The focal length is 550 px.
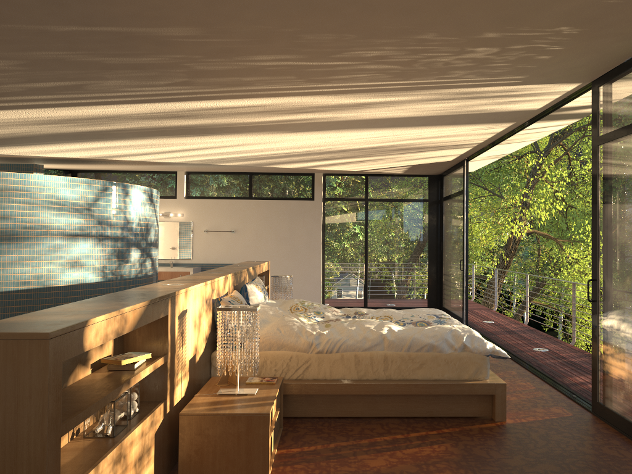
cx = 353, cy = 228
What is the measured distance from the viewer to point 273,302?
522 centimetres

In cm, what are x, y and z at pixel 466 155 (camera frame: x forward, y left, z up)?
(766, -158, 103)

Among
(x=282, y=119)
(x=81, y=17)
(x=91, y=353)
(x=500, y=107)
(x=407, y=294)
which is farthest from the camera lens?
(x=407, y=294)

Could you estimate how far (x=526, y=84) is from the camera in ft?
12.8

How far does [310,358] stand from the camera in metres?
3.90

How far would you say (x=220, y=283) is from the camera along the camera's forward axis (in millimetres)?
4206

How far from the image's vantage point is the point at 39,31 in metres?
1.94

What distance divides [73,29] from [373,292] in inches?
327

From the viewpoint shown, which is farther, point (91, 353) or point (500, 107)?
point (500, 107)

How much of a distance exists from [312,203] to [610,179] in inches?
256

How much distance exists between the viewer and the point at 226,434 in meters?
2.89

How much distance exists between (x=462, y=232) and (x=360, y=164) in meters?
2.20

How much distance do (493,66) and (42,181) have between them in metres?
3.27

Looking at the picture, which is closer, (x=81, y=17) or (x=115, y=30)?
(x=81, y=17)

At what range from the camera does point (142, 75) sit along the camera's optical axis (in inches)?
100

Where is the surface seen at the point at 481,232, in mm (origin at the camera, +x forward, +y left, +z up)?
(11874, -2776, -90)

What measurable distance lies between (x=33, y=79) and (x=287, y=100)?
1404 millimetres

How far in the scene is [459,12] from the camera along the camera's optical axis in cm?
235

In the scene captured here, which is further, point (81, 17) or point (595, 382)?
point (595, 382)

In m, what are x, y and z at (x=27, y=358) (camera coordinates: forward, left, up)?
(1.69, 1.01, -0.40)

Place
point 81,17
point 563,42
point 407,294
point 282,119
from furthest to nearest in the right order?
point 407,294
point 282,119
point 563,42
point 81,17

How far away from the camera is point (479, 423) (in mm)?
3800

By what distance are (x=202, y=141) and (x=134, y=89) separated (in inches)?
56.7
